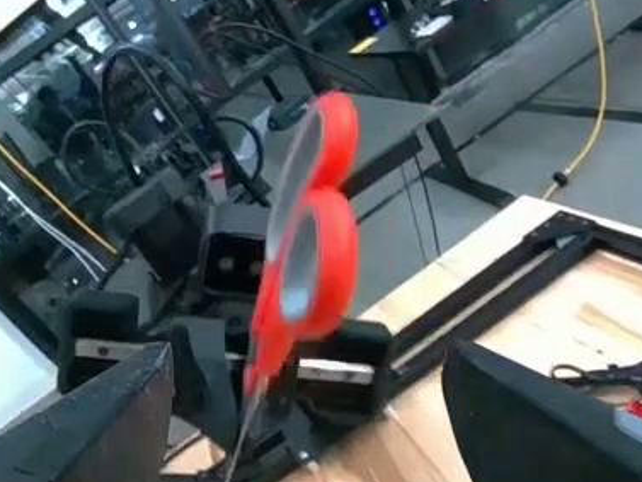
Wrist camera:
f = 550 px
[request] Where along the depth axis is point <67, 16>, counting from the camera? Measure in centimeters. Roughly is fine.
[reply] Its depth is about 301 centimeters.
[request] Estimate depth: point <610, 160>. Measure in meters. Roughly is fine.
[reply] It's roughly 2.35 meters from the lens.
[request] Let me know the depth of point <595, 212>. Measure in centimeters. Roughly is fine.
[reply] 213 centimeters.
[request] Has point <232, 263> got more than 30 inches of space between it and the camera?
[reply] No
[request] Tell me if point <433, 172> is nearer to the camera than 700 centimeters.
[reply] Yes
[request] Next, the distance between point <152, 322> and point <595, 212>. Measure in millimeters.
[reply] Somewhere around 2131 millimeters.
